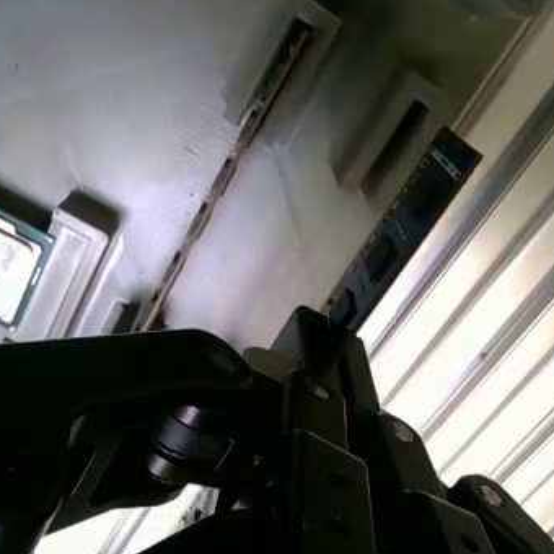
Question: If you guide a person sharing the camera's view toward the ram by clock directions, with 12 straight ahead, is it closer to 9 o'clock or 3 o'clock?
Answer: 3 o'clock

Question: Is the left half of the image free of the ram?
Answer: yes

